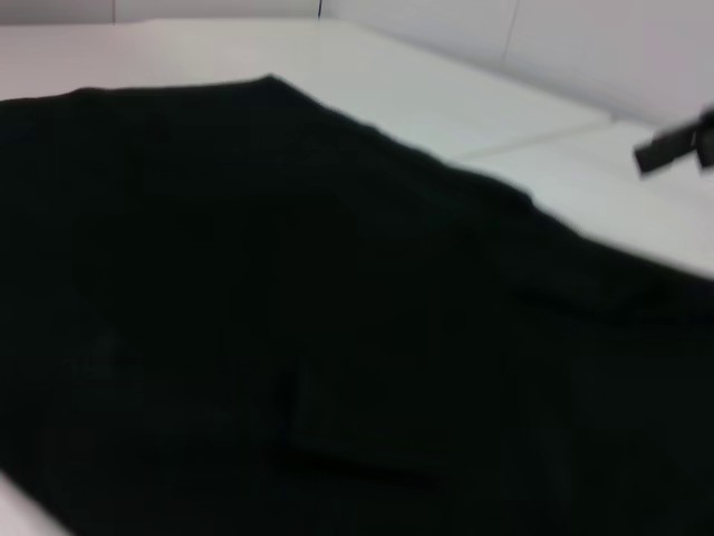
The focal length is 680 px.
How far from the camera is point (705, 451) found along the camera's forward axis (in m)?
0.359

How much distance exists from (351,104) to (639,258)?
1.319ft

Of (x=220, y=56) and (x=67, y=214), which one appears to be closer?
(x=67, y=214)

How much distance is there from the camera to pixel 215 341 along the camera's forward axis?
37.3 cm

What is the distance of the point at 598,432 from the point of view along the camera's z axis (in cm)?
35.8

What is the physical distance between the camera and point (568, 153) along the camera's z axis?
789mm

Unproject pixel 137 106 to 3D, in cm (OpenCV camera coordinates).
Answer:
(-20.9, -16.3, 67.5)

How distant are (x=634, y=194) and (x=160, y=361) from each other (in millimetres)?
538

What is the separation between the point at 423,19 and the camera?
44.59 inches

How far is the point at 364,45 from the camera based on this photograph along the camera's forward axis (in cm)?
111.7

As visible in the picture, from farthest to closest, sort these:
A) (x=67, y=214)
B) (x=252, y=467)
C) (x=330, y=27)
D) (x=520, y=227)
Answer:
(x=330, y=27) → (x=520, y=227) → (x=67, y=214) → (x=252, y=467)

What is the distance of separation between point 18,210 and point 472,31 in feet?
2.669

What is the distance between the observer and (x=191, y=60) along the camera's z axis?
0.869 metres

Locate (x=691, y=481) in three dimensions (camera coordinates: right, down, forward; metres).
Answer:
(0.168, 0.103, 0.337)

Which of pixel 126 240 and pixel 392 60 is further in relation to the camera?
pixel 392 60

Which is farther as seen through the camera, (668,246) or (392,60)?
(392,60)

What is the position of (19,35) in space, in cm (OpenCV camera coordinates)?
(-40.6, -29.1, 84.4)

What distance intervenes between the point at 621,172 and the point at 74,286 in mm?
596

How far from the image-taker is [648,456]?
1.143 ft

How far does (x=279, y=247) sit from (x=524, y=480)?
235 millimetres

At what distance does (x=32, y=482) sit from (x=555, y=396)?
262 millimetres

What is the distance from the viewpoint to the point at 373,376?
1.204ft

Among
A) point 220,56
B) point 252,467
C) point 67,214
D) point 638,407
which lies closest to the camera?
point 252,467
